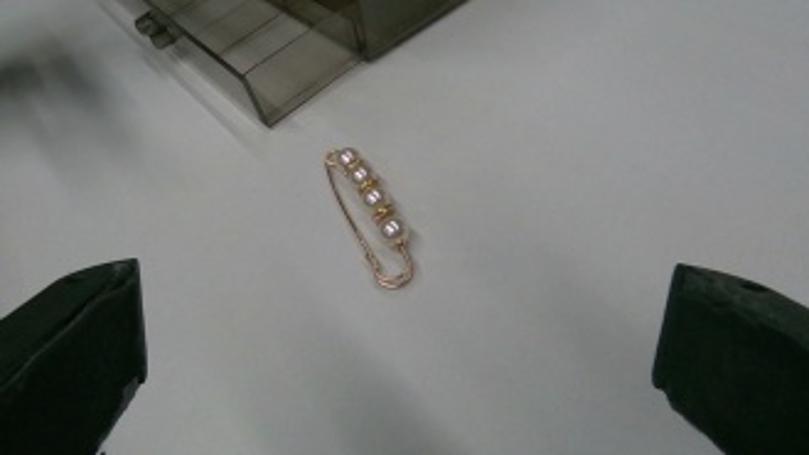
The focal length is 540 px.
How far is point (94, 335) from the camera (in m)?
0.066
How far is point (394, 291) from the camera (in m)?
0.191
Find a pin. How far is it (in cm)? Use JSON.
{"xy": [345, 161], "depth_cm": 22.8}
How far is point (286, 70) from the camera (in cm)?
25.4
